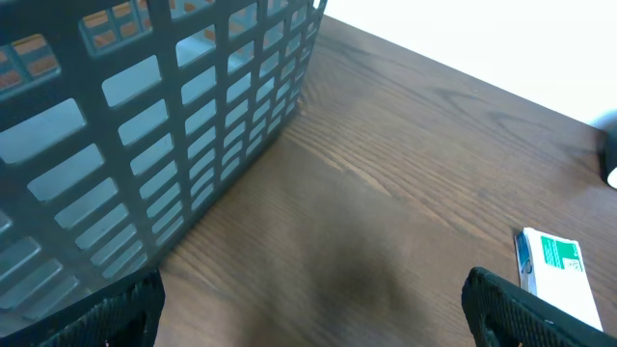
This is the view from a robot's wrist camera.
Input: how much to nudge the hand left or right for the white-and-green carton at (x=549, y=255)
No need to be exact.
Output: 9 in to the right.
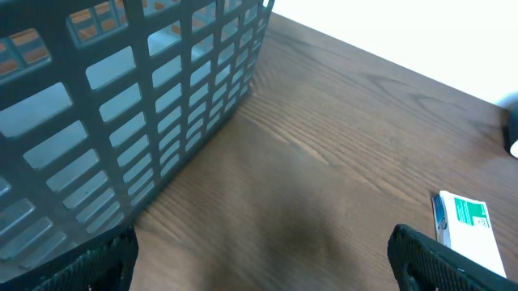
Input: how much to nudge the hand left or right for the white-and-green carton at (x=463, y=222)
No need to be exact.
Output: 9 in to the right.
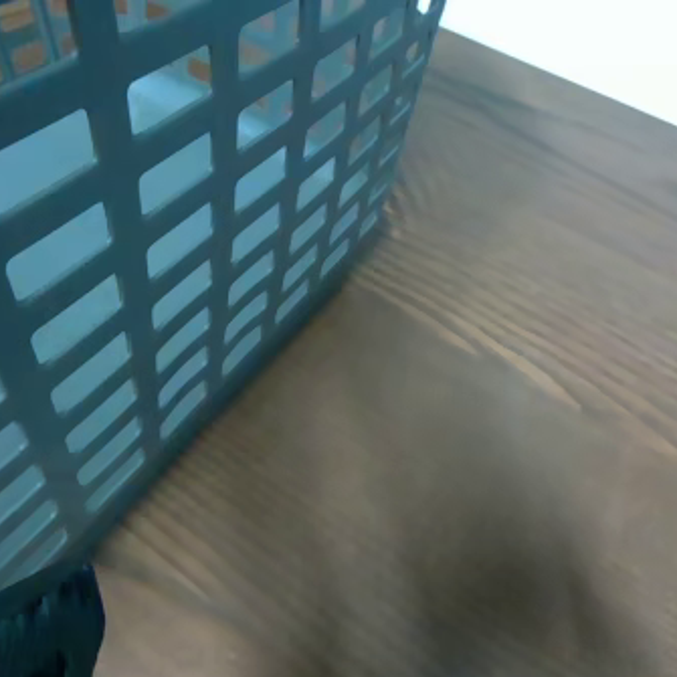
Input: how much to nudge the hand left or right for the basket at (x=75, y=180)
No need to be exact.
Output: 3 in to the left.
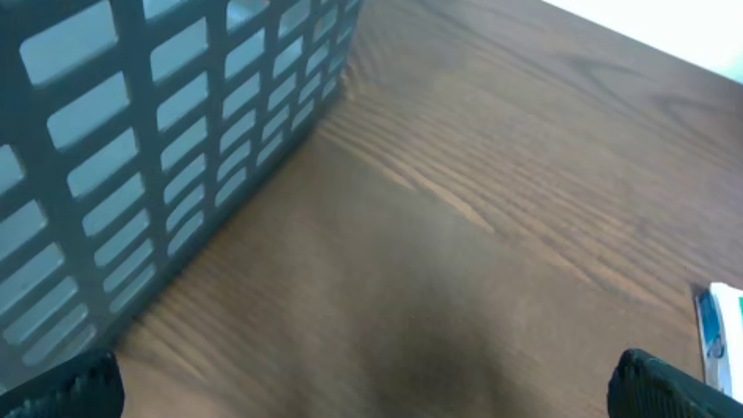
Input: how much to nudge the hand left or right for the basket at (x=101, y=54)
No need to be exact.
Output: 3 in to the left.
